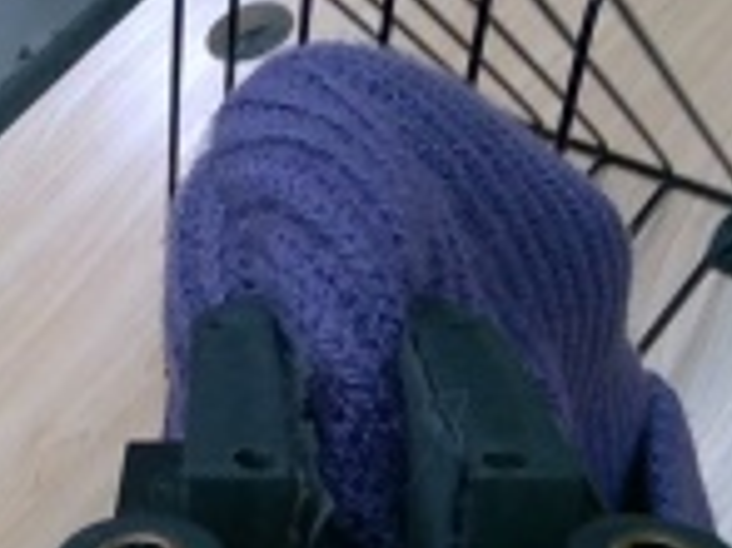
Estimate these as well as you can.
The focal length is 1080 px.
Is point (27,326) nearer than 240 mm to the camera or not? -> no
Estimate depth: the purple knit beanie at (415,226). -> It's roughly 115 mm from the lens.
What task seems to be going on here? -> Picking up or placing a knitted item
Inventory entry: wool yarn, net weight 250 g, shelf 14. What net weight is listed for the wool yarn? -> 250 g
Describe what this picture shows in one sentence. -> A dark two-fingered gripper is holding a purple knitted item beside a black wire rack or basket, with a pale wood-grain surface behind it.
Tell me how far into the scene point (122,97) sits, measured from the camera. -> About 581 mm.
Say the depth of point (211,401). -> Estimated at 86 mm.
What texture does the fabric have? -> It has a ribbed knit texture with raised, curving ridges.
